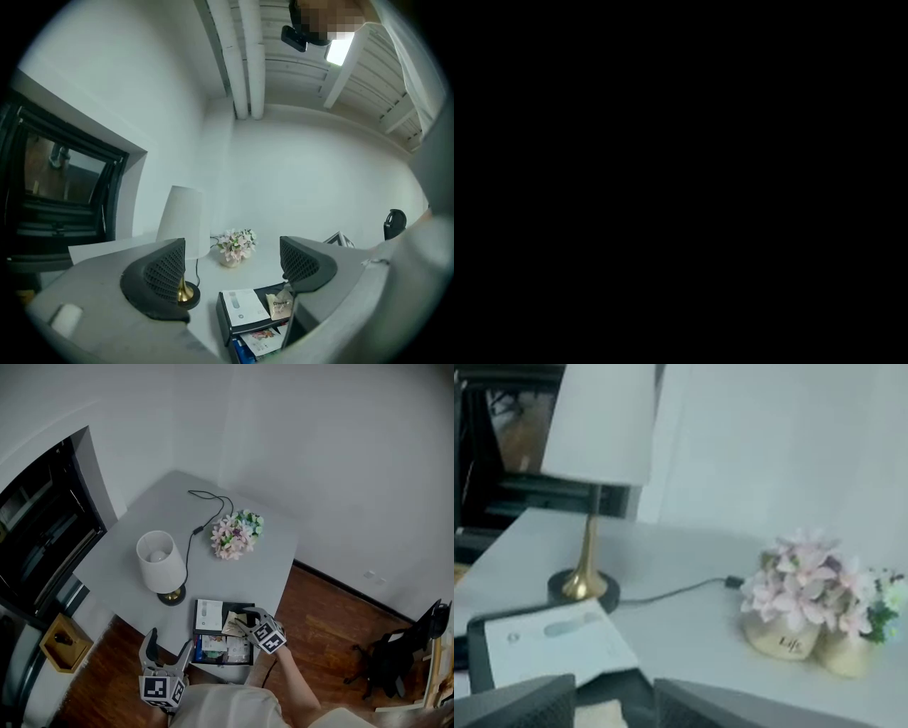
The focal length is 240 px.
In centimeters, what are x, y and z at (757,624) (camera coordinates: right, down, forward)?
(12.5, 12.1, 38.4)

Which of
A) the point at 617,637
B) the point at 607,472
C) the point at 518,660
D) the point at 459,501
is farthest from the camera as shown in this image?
the point at 459,501

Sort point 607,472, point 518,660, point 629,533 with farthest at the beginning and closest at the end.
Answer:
point 629,533
point 607,472
point 518,660

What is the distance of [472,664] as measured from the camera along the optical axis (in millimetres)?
137

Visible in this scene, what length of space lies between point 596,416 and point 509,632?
0.808ft

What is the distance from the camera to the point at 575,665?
172 mm

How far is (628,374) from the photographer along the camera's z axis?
0.803 feet

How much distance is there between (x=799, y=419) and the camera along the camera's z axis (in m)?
0.949

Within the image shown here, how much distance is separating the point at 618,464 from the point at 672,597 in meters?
0.285

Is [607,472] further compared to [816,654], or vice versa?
[816,654]

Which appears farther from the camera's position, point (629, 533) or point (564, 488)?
point (564, 488)

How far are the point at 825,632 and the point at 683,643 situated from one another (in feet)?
0.814

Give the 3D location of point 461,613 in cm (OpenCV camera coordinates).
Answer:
(-31.3, 9.7, 25.1)

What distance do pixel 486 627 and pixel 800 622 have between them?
35.8cm

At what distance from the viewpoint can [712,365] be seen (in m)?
0.790

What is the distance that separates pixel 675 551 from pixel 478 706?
65.9cm

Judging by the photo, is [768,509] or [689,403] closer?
[689,403]

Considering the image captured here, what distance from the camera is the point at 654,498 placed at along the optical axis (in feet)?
2.985

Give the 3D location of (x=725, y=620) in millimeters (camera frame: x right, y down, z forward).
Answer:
(85, 136, 446)

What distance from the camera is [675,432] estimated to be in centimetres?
84.6

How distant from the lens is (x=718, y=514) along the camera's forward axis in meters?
1.023

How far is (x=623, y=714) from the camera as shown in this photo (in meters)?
0.157

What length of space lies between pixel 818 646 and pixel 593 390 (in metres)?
0.511
